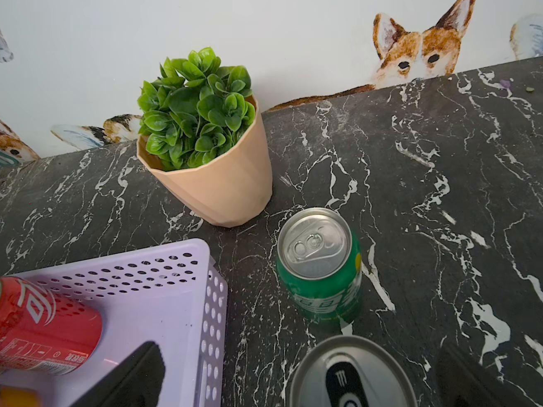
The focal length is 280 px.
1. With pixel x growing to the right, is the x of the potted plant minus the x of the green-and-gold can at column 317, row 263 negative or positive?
negative
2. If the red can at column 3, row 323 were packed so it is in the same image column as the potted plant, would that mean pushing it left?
no
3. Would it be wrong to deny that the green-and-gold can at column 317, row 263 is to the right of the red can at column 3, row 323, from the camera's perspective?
yes
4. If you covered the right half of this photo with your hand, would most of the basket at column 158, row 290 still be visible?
yes
